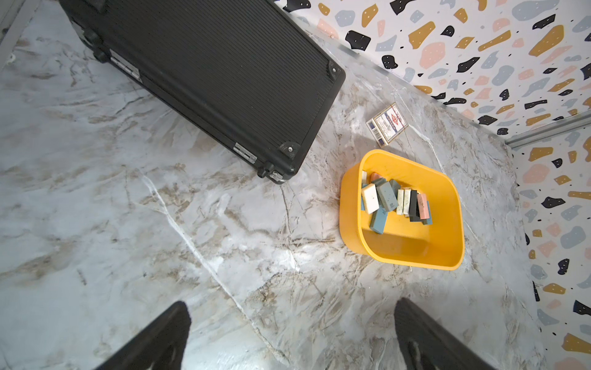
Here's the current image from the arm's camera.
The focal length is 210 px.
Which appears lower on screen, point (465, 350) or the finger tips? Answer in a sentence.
In the frame, point (465, 350) appears lower than the finger tips.
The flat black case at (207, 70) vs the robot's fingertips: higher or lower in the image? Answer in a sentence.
In the image, the flat black case at (207, 70) appears higher than the robot's fingertips.
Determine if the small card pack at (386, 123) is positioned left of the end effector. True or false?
false
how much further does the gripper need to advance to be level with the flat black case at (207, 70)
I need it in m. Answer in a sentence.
Counting only the direction the gripper points, the flat black case at (207, 70) is ahead of the jaw tips by 0.222 metres.
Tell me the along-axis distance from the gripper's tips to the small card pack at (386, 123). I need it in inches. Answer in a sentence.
In the gripper's forward direction, the gap from the tips to the small card pack at (386, 123) measures 14.7 inches.
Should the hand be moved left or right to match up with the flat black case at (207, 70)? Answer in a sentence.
The flat black case at (207, 70) lies to the gripper's left.
